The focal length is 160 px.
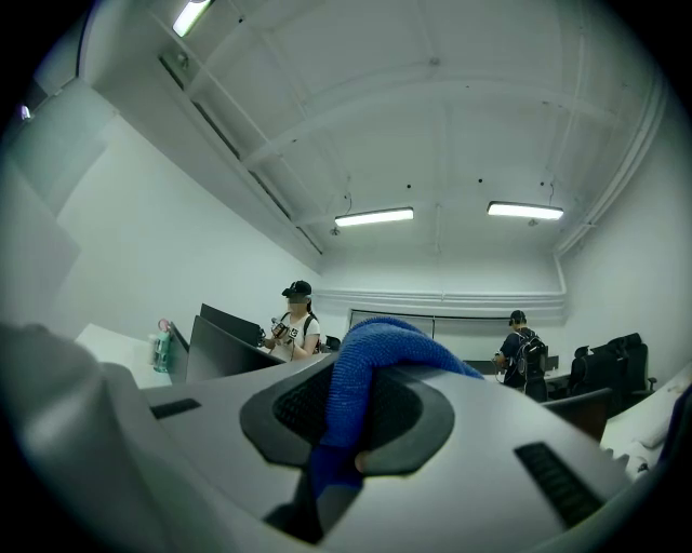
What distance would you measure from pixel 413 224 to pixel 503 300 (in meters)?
2.027

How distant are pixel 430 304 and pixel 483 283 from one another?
1.036 m

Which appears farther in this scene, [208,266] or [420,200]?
[420,200]

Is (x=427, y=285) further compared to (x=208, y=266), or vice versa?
(x=427, y=285)

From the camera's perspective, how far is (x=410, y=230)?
2.981m

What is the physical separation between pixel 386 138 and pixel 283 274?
2.678 m

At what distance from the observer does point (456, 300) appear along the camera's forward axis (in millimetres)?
2387

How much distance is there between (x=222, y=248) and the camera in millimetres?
1852

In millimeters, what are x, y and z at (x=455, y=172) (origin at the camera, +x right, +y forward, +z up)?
(1446, 1817, 1427)

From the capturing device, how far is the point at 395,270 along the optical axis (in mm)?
3244

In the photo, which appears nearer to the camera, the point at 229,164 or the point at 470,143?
the point at 470,143

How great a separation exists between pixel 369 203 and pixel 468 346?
10.203 ft

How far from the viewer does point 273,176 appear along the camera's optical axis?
250.6 cm

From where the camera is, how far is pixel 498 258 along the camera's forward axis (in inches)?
95.55

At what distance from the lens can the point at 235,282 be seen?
2.018 meters

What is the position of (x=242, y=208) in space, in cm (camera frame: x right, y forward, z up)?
(-175.0, 225.9, 107.2)

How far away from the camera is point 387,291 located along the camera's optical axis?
2.909 meters

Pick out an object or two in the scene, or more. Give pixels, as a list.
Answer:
- blue cloth (350,385)
